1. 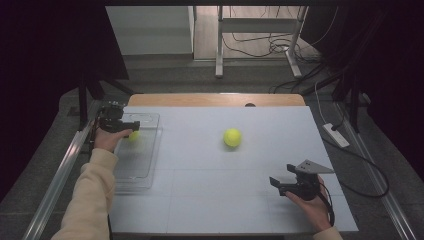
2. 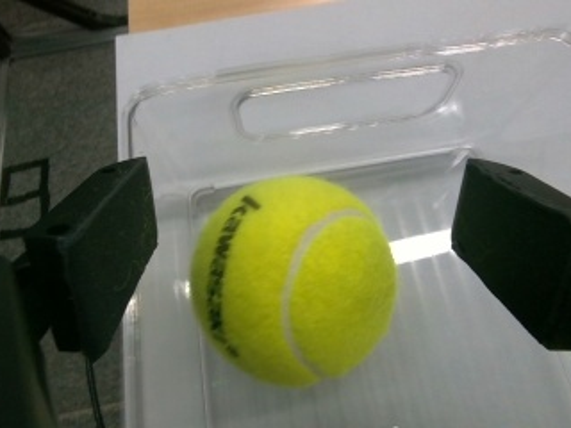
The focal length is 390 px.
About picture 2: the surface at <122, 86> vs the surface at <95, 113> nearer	The surface at <122, 86>
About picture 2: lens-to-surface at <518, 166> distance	19 centimeters
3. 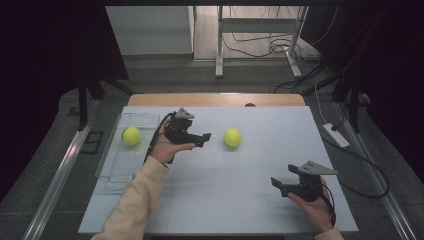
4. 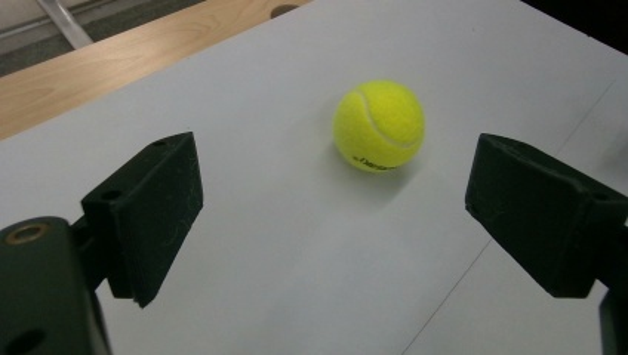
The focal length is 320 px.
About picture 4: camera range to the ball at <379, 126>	21 centimeters
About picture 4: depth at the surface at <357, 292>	20 centimeters
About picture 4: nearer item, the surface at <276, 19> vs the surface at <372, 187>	The surface at <372, 187>
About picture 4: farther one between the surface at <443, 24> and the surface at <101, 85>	The surface at <443, 24>
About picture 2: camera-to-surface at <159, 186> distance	19 centimeters
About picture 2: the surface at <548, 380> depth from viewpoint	16 centimeters
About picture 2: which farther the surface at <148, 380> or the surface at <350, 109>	The surface at <350, 109>
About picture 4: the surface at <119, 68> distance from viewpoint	32 centimeters
